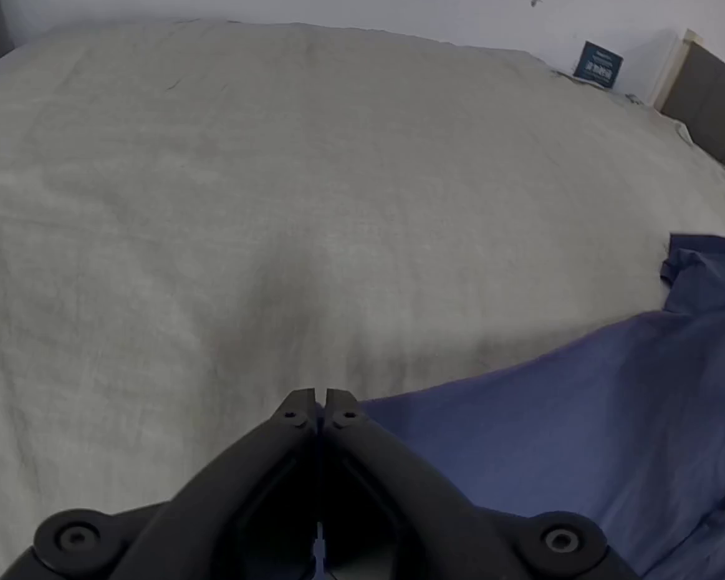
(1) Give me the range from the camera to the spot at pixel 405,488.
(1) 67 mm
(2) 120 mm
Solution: (1) 67 mm
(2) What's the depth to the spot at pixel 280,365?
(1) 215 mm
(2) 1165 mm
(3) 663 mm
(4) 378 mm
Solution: (1) 215 mm
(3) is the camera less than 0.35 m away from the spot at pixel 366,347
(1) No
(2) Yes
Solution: (2) Yes
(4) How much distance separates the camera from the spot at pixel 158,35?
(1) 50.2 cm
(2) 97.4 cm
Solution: (1) 50.2 cm
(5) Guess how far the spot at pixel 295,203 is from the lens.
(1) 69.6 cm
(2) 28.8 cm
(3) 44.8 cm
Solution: (2) 28.8 cm
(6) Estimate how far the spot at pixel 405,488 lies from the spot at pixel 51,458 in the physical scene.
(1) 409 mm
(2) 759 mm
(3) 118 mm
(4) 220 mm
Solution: (4) 220 mm
